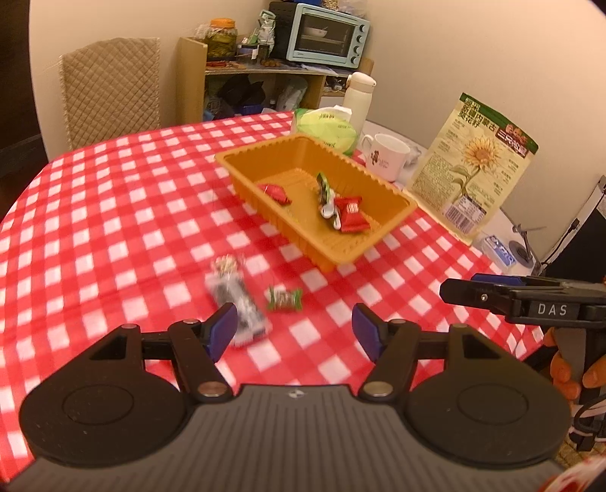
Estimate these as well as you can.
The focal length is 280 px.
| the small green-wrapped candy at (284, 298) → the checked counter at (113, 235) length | 26.7 cm. |
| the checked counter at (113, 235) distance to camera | 35.4 cm. |
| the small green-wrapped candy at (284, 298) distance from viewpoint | 32.8 cm. |
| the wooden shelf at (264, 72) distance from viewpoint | 102.6 cm. |
